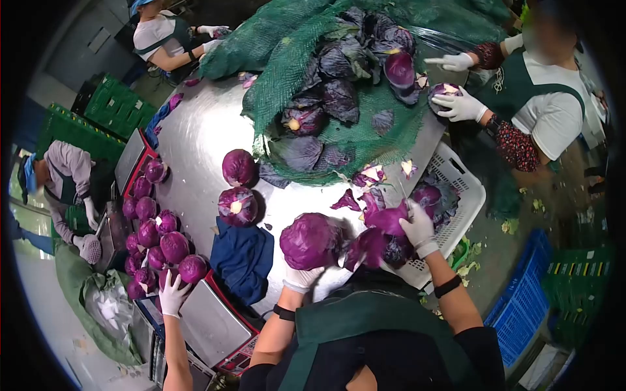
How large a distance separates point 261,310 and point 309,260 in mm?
316

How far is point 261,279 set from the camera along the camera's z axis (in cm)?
52.2

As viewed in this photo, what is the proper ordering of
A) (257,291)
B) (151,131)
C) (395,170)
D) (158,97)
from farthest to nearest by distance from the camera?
1. (158,97)
2. (151,131)
3. (395,170)
4. (257,291)

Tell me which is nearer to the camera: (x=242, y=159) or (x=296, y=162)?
(x=242, y=159)

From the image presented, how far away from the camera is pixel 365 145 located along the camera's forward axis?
547mm

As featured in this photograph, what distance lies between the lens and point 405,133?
57.2 centimetres

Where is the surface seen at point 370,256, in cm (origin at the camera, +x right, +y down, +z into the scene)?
(15.0, 17.4, 51.6)

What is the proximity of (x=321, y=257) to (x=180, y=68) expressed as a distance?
47.18 inches

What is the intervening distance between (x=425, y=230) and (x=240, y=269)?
1.695ft

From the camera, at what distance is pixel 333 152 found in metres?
0.570

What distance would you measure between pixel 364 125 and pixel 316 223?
1.252ft

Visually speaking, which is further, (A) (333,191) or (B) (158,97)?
(B) (158,97)

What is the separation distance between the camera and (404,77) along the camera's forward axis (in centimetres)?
55.4

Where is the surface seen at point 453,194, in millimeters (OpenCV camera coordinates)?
(637, 8, 765)

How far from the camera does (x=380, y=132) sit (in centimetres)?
58.1

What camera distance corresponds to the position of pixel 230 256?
1.811 feet

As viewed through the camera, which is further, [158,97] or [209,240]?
[158,97]

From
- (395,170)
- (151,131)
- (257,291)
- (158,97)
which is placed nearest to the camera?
(257,291)

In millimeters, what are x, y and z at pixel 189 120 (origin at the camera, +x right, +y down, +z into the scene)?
(-574, -330, 743)

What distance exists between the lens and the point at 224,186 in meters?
0.637

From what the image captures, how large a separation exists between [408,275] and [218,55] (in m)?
1.322

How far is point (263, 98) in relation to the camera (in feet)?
1.578

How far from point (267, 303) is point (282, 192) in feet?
1.129
